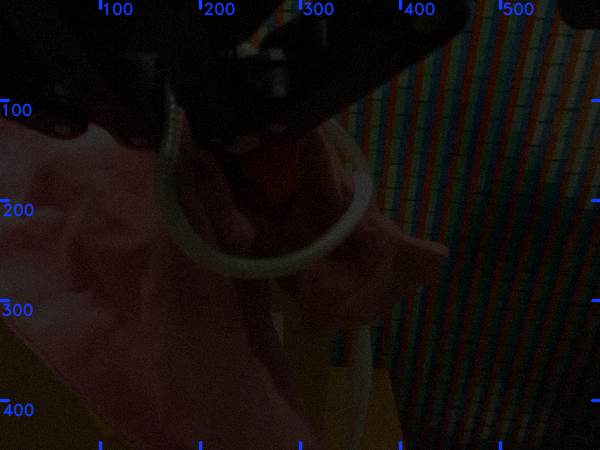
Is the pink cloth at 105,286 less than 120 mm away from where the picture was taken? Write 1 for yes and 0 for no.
0

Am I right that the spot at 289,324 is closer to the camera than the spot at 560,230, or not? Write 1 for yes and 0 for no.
1

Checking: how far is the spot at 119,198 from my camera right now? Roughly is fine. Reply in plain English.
Relative to the camera, the spot at 119,198 sits at a depth of 160 mm.

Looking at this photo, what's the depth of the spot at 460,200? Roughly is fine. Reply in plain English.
The spot at 460,200 appears at a camera distance of 857 mm.

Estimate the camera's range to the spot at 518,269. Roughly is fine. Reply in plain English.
The camera sees the spot at 518,269 at a depth of 893 mm.

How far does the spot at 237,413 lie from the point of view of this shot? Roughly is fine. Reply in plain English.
From the viewpoint of this photo, the spot at 237,413 is 154 mm away.

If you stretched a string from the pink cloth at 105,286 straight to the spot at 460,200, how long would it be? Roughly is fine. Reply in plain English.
In the real scene, the pink cloth at 105,286 and the spot at 460,200 are separated by 789 mm, point to point.

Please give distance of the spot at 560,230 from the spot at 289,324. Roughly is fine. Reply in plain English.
As the crow flies, the spot at 560,230 to the spot at 289,324 is 672 mm.

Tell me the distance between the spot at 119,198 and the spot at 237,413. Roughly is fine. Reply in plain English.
The spot at 119,198 and the spot at 237,413 are 85 mm apart.

